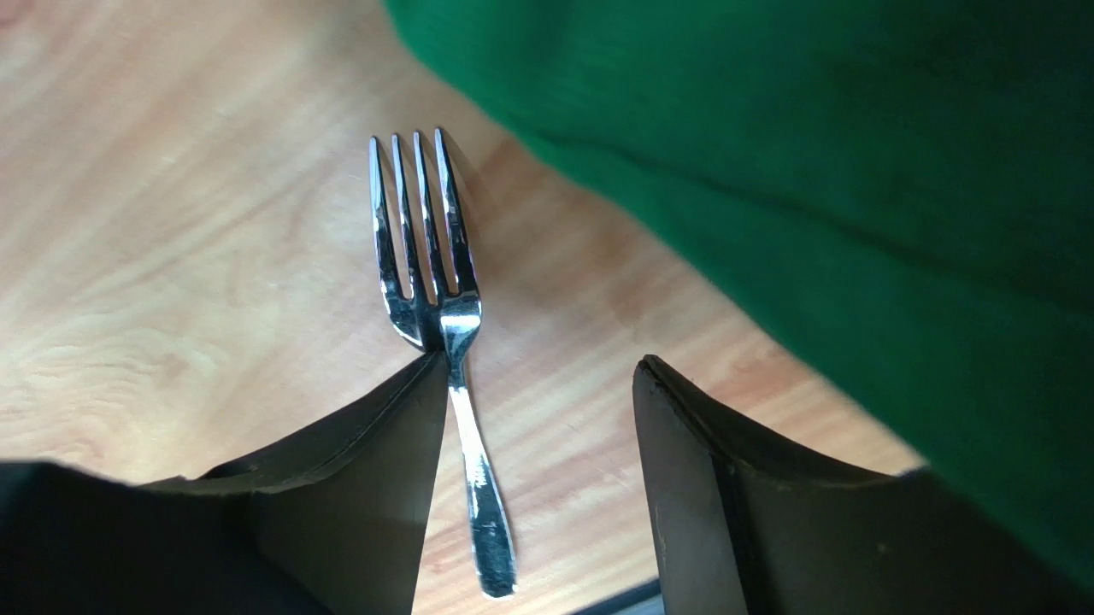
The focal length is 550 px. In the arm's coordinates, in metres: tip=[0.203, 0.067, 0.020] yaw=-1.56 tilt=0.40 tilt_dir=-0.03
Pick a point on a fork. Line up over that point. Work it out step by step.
Fork: pixel (444, 307)
Where the gripper would land: (537, 349)
Offset right in the picture ≈ -0.024 m
Offset up in the picture ≈ 0.017 m
Picture right, in the arm's axes = (cos(yaw), sin(yaw)) = (cos(-1.56), sin(-1.56)) = (0.011, -1.000)
Picture up, in the arm's axes = (-sin(yaw), cos(yaw)) = (1.000, 0.011)
Move = offset right · picture right + offset up · picture up = -0.024 · (0.011, -1.000) + 0.017 · (1.000, 0.011) = (0.017, 0.024) m
New position = tip + move = (0.203, 0.067) + (0.017, 0.024) = (0.220, 0.091) m
Length of the move = √(0.017² + 0.024²) = 0.029 m
Already lined up (within 0.02 m)? 0.029 ≥ 0.02, so no
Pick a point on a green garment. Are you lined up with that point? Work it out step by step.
Green garment: pixel (835, 192)
Where the gripper would land: (537, 349)
Offset right in the picture ≈ 0.074 m
Offset up in the picture ≈ 0.045 m
Picture right, in the arm's axes = (cos(yaw), sin(yaw)) = (cos(-1.56), sin(-1.56)) = (0.011, -1.000)
Picture up, in the arm's axes = (-sin(yaw), cos(yaw)) = (1.000, 0.011)
Move = offset right · picture right + offset up · picture up = 0.074 · (0.011, -1.000) + 0.045 · (1.000, 0.011) = (0.046, -0.074) m
New position = tip + move = (0.203, 0.067) + (0.046, -0.074) = (0.249, -0.007) m
Length of the move = √(0.046² + (-0.074)²) = 0.087 m
Lined up (within 0.02 m)? 0.087 ≥ 0.02, so no
